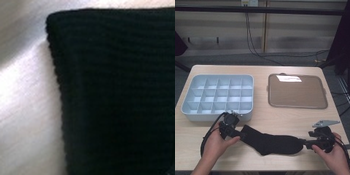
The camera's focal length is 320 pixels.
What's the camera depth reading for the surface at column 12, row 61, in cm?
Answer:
12.3 cm
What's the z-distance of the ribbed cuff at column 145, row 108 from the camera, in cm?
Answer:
12.9 cm
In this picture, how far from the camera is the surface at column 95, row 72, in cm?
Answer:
12.5 cm
